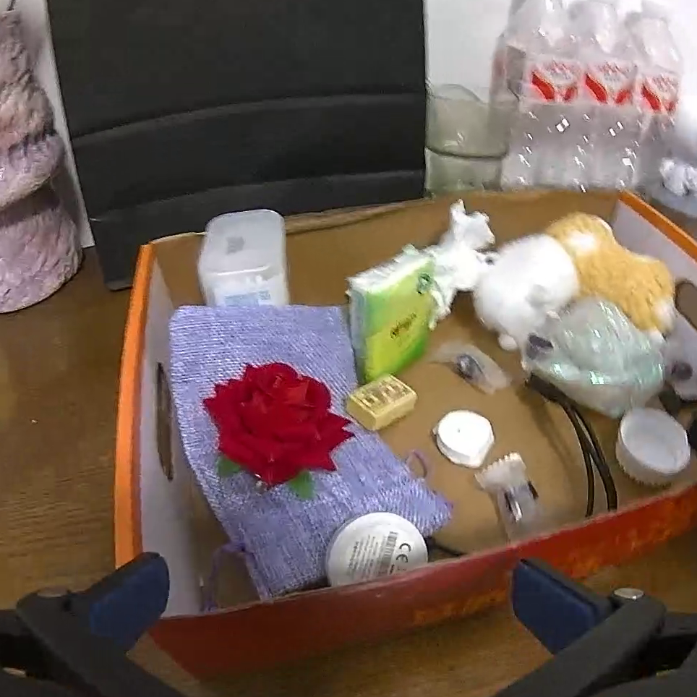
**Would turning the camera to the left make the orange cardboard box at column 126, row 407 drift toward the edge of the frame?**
no

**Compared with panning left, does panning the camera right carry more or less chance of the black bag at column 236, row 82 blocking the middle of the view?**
less

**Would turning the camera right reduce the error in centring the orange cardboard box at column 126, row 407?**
no

